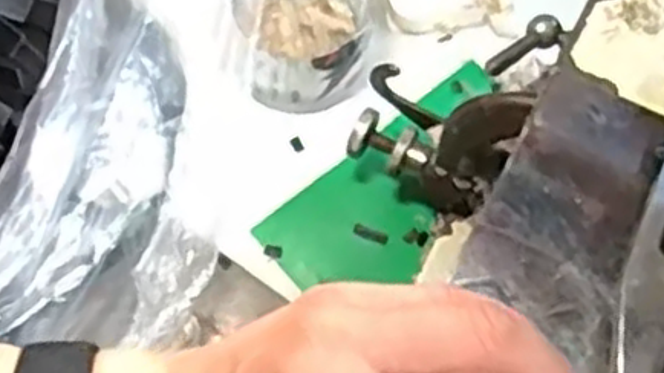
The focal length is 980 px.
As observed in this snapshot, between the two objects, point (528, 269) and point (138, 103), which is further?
point (138, 103)

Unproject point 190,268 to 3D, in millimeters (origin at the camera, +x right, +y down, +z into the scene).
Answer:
(-59, 34, 404)

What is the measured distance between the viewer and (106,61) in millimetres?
425

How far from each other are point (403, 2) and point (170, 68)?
0.137m

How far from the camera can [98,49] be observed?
1.390 feet

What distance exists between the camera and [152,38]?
445 mm

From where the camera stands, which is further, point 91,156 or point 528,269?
point 91,156

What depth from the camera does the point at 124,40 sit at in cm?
43.5

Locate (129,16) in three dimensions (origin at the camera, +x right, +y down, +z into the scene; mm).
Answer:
(-93, -78, 441)

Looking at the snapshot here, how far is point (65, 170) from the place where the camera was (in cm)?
39.6

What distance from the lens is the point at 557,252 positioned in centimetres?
31.3

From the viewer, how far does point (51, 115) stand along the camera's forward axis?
39.7 cm

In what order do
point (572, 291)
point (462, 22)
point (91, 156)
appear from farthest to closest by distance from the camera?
1. point (462, 22)
2. point (91, 156)
3. point (572, 291)

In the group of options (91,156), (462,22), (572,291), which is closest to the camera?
(572,291)

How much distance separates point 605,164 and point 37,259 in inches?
8.50

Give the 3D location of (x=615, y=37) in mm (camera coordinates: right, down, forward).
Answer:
(97, -51, 346)

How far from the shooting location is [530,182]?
1.063 ft

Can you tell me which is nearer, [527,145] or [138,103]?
[527,145]

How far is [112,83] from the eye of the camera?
42.6 centimetres

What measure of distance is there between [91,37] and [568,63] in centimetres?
20.5

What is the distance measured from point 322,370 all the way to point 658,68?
17.7 cm

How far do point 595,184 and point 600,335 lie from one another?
5.3cm

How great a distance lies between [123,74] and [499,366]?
0.250 m
